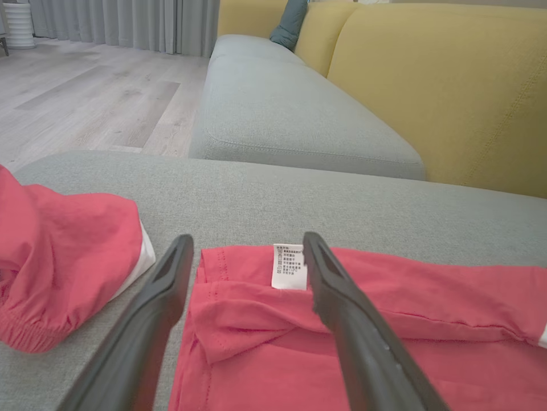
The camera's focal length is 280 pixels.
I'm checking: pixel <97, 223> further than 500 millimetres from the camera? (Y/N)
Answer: N
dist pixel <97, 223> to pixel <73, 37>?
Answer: around 3974 millimetres
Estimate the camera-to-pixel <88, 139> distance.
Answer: around 1156 millimetres
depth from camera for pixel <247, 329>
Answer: around 182 millimetres
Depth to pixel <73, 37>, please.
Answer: around 2955 millimetres
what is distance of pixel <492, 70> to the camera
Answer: around 614 millimetres
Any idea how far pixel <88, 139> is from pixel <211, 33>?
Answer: around 2640 millimetres
